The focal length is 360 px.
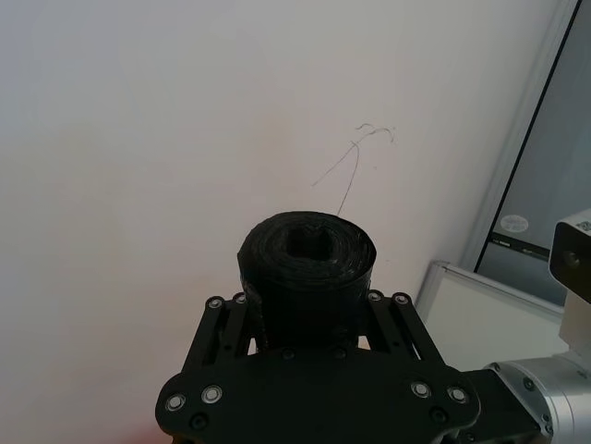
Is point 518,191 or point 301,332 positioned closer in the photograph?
point 301,332

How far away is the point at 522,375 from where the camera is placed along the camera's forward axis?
0.222m

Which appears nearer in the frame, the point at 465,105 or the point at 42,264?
the point at 42,264

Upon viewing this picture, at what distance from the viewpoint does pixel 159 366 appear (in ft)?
1.206

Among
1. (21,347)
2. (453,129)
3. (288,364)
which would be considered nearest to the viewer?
(288,364)

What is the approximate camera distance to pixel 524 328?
0.701 m

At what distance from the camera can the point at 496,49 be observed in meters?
0.669

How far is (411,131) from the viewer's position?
549 mm

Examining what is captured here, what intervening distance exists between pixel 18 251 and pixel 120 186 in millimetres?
78

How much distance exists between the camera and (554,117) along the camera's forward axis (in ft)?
2.828

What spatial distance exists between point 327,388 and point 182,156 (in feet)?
0.786

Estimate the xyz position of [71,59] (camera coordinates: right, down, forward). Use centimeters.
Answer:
(-13.8, -10.1, 22.3)

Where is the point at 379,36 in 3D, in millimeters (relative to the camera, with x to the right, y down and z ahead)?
(98, -217, 420)

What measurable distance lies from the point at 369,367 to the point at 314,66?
1.052ft

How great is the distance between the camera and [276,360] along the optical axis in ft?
0.405

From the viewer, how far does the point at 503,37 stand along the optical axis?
2.216 feet

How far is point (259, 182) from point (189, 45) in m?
0.143

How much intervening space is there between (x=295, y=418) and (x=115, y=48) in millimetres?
247

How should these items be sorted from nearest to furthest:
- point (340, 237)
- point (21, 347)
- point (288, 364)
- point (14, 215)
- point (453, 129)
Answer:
point (288, 364) < point (340, 237) < point (14, 215) < point (21, 347) < point (453, 129)

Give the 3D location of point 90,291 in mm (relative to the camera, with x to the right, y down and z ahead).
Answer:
(-163, 55, 288)

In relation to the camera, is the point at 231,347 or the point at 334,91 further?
the point at 334,91

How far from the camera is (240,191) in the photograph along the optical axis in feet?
1.177

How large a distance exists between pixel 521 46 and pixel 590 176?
0.339 metres
